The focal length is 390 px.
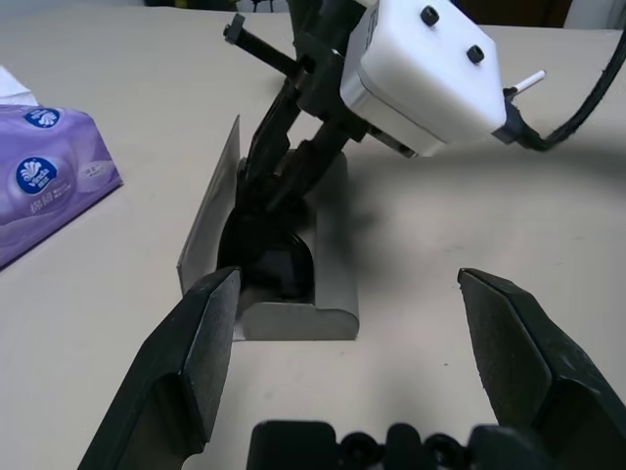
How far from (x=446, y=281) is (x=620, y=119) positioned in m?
0.275

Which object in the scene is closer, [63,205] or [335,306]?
[335,306]

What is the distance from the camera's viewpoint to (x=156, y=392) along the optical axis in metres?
0.072

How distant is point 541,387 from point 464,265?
0.510 ft

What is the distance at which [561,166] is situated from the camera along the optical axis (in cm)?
29.4

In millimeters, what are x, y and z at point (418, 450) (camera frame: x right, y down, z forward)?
(15, 31, 55)

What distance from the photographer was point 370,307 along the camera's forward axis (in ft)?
0.672

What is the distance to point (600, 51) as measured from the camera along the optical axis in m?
0.483

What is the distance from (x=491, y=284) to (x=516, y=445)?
0.051 meters

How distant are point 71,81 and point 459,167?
1.672 feet

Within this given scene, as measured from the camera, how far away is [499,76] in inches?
5.17

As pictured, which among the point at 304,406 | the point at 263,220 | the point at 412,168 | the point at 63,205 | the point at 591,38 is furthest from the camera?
the point at 591,38

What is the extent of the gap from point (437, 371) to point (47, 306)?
0.215m

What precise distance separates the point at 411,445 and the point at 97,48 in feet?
2.510

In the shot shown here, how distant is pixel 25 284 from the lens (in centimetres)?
23.2

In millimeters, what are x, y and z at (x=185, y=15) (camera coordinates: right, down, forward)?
(-265, -457, 792)

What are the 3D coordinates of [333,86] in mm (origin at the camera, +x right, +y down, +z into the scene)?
(9, -67, 174)

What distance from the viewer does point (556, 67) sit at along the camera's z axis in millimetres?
453

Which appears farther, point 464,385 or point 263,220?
point 263,220

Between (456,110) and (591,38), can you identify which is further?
(591,38)

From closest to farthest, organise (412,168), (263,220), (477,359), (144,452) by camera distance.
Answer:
(144,452), (477,359), (263,220), (412,168)

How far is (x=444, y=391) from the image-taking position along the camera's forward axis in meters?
0.168

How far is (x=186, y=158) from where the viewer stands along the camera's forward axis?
1.115ft
